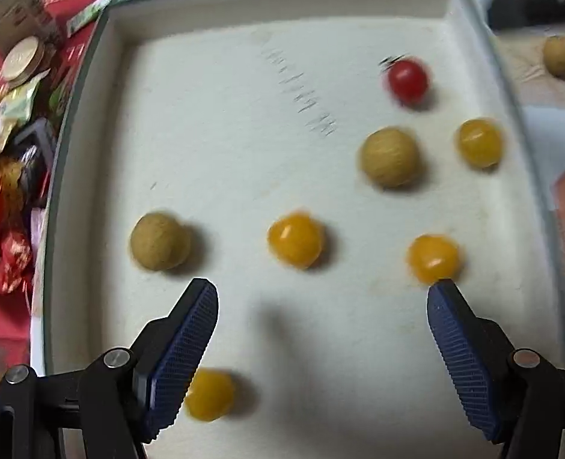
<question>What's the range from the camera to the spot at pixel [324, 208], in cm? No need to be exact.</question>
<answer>~16cm</answer>
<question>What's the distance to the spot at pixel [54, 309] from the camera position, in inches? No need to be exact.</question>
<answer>~5in</answer>
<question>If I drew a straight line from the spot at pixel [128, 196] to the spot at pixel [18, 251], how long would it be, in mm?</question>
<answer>~236mm</answer>
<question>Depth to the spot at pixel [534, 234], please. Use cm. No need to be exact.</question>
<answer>~13cm</answer>
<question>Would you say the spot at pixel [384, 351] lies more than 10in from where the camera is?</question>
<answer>no</answer>
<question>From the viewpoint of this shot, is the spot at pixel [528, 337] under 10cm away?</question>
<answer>no</answer>
